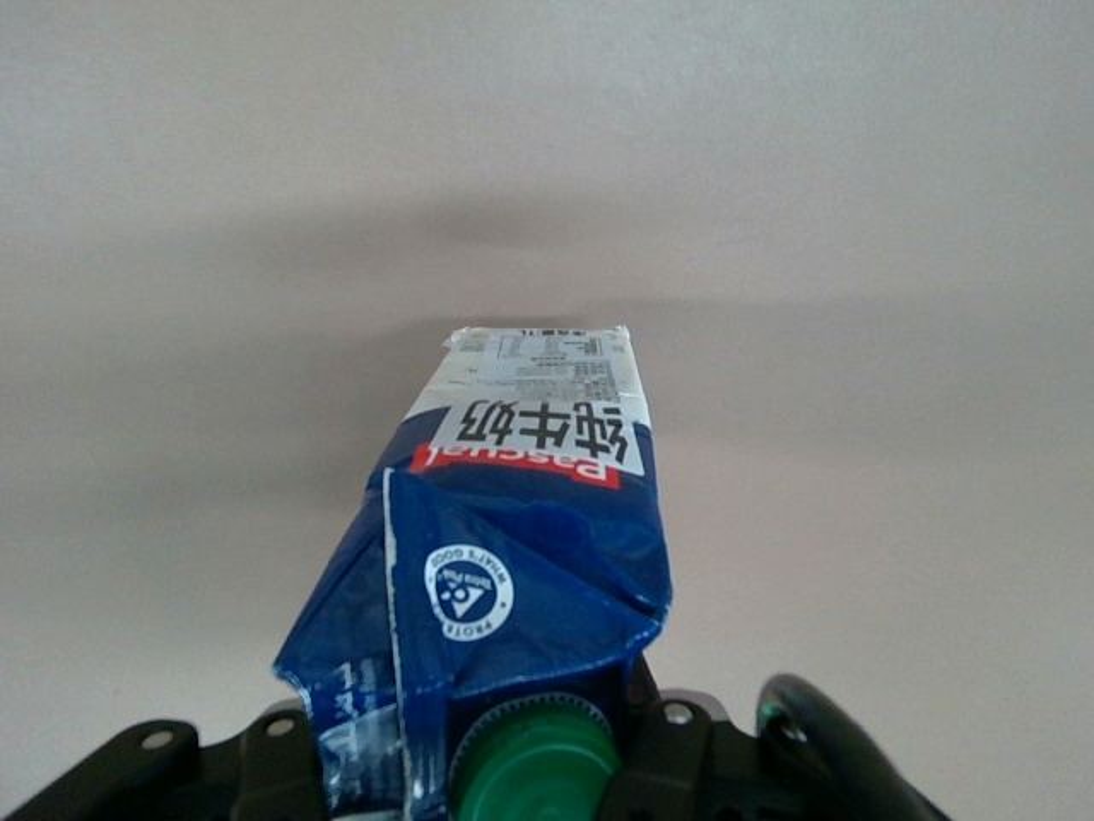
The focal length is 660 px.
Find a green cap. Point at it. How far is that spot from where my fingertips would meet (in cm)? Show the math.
Where the fingertips would meet: at (507, 654), depth ≈ 16.4 cm
Green cap: at (532, 770), depth ≈ 10.3 cm
Ahead = object depth − fingertip depth = 10.3 − 16.4 = -6.1 cm
Right of the fingertips ≈ 0.8 cm
Down from the fingertips ≈ -0.4 cm
Total distance = √(ahead² + right² + down²) = √((-6.1)² + 0.8² + (-0.4)²) = 6.2 cm
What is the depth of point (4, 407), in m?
0.371
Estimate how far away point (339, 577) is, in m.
0.116
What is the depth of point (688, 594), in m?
0.419
